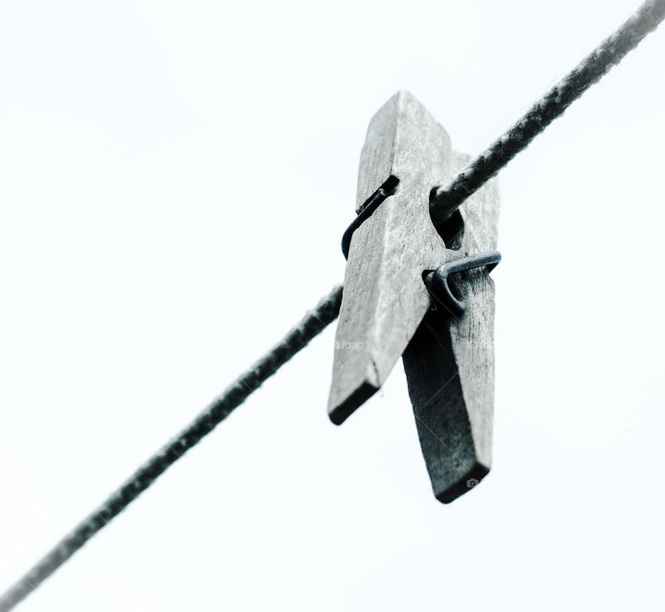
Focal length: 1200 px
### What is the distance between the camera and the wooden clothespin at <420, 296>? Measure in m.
0.20m.

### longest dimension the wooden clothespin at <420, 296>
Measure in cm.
7cm.

